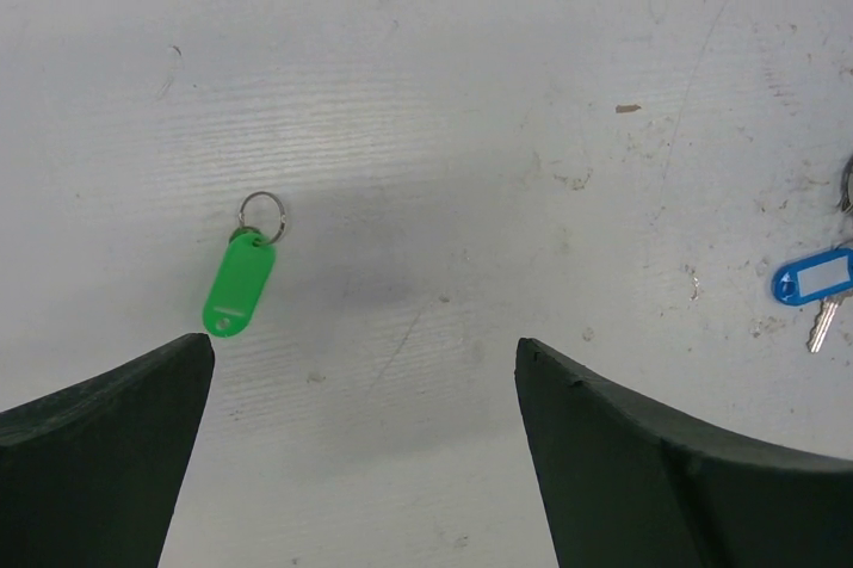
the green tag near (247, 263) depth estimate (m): 0.222
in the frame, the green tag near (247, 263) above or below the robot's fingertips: above
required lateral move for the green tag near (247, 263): left
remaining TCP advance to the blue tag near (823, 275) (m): 0.096
